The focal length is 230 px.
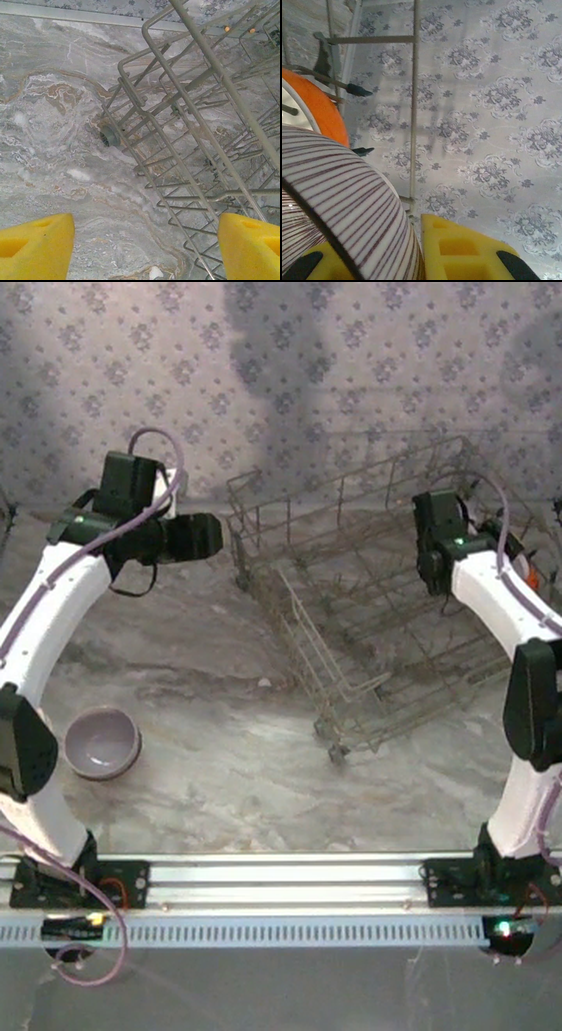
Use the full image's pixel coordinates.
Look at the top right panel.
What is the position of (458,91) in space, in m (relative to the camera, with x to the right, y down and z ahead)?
(0.056, -0.076, 0.359)

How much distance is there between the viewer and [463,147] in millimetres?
349

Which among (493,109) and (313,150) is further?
(493,109)

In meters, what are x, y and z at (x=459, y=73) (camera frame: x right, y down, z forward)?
(0.058, -0.104, 0.361)

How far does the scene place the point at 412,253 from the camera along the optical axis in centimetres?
6.5

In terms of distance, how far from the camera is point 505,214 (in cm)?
32.4

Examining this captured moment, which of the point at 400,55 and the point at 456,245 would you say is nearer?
the point at 456,245

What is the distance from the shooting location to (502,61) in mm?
342

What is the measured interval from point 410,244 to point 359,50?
42.0 cm

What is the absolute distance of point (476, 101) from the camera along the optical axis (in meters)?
0.349

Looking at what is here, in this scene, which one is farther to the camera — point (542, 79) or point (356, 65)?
point (356, 65)

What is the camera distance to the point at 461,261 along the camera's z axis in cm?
5.9

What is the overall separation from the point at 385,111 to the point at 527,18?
0.256m

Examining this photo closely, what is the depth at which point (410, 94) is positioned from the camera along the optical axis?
1.271 feet

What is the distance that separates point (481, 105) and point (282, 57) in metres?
0.268

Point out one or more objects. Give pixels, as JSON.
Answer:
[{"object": "rack wires", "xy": [414, 87]}]

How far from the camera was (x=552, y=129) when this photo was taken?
315 mm

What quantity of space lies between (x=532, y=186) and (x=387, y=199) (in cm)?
29.6
